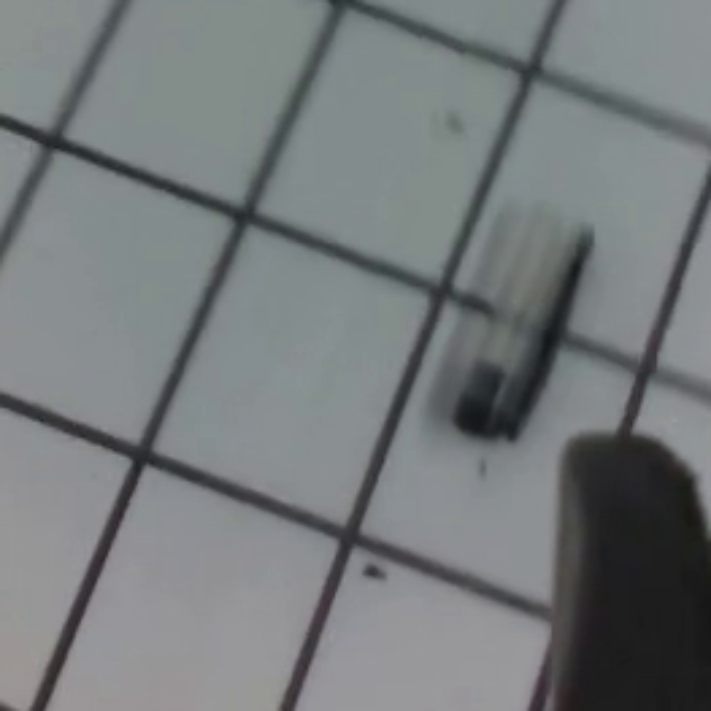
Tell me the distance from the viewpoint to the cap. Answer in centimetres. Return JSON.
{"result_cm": 32.5}
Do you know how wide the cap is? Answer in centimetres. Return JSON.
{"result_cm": 1.9}
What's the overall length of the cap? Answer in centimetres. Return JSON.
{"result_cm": 4.8}
